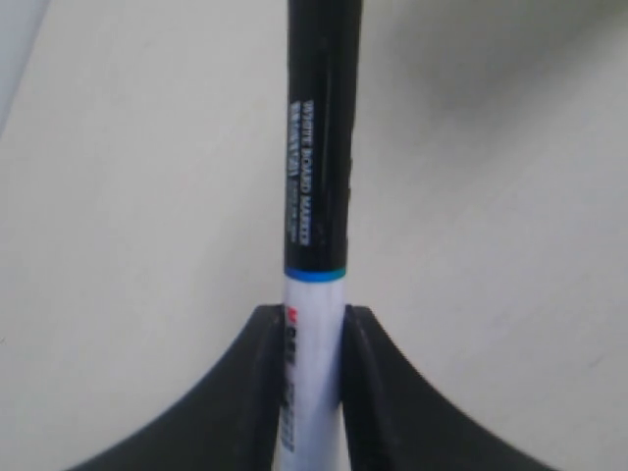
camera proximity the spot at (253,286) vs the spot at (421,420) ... the spot at (421,420)
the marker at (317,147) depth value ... 3.6 inches
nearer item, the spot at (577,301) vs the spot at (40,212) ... the spot at (577,301)
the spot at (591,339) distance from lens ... 4.8 inches
